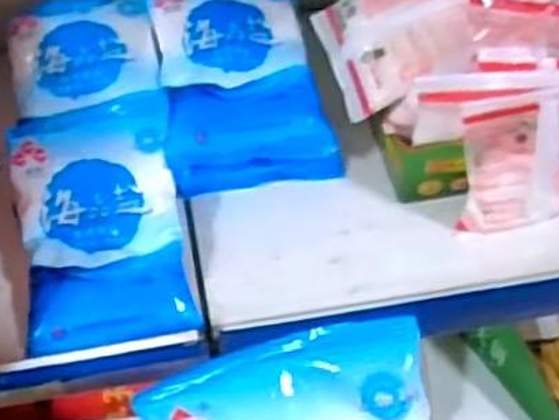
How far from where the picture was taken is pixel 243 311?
0.575 meters

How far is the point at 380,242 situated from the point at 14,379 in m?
0.259

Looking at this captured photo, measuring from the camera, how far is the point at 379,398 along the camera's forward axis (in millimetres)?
328

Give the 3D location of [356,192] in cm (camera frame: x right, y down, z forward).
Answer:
(5.5, -1.3, 62.4)

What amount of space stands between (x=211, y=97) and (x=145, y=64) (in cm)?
6.1

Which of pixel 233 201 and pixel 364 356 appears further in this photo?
pixel 233 201

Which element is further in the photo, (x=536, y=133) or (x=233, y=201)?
(x=233, y=201)

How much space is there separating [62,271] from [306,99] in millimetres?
205

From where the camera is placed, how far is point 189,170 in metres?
0.592

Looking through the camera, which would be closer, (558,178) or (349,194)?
(558,178)

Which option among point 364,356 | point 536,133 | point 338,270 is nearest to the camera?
point 364,356

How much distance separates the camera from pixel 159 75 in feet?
2.017

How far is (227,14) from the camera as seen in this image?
0.626 meters

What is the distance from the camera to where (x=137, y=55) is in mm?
620

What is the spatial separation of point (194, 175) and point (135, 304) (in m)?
0.098

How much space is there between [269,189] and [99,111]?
136 mm

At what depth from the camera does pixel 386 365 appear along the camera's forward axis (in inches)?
13.00

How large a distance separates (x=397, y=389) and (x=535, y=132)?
0.257 m

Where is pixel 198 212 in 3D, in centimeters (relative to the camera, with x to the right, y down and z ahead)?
(-5.9, 0.2, 62.5)

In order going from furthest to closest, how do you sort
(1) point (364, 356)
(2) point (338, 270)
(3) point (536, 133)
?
(2) point (338, 270), (3) point (536, 133), (1) point (364, 356)

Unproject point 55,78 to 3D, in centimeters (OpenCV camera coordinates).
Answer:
(-16.0, -9.4, 60.5)

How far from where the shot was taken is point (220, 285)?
589 mm

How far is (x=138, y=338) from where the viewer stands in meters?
0.561
